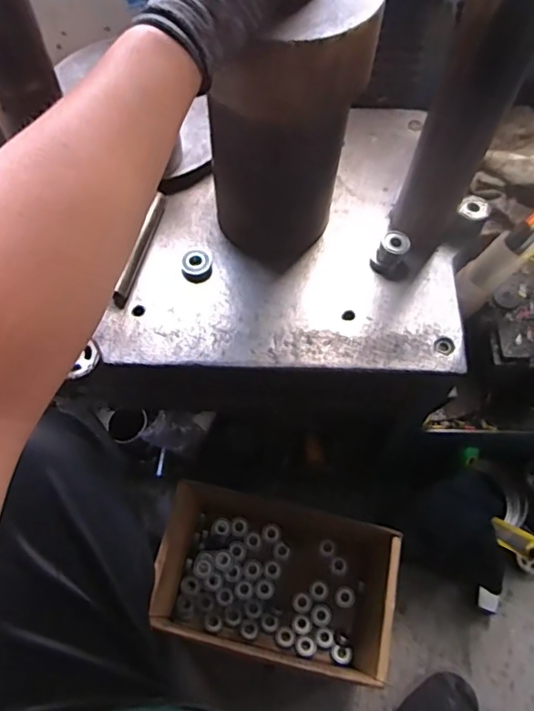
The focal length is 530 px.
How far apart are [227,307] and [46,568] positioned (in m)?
0.300

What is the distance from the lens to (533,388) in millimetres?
657

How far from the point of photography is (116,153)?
28.6 centimetres

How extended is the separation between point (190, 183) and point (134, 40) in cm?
31.9

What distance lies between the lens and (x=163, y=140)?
32.4 cm

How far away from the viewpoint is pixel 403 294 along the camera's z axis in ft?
1.933

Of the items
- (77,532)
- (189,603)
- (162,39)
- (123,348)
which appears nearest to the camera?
(162,39)

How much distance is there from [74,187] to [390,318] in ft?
1.270

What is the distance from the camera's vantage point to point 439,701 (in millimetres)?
727

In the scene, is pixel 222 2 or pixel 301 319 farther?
pixel 301 319

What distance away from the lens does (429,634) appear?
2.647ft

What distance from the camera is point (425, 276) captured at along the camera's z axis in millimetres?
598

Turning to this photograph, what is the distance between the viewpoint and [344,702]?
0.761 meters

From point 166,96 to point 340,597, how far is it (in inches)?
28.54

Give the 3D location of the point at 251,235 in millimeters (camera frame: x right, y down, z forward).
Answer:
(-17, -132, 591)

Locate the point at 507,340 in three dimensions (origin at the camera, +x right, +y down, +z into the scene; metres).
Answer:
(0.289, -0.017, 0.652)

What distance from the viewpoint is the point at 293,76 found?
405 mm

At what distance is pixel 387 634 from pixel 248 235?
0.497m

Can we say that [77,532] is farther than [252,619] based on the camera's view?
No

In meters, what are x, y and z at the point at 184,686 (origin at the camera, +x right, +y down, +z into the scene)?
(-0.122, 0.490, 0.767)

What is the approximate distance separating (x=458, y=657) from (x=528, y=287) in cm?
55.1

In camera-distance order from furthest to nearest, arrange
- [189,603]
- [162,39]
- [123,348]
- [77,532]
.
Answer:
[189,603], [123,348], [77,532], [162,39]

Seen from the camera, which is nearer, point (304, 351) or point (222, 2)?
point (222, 2)
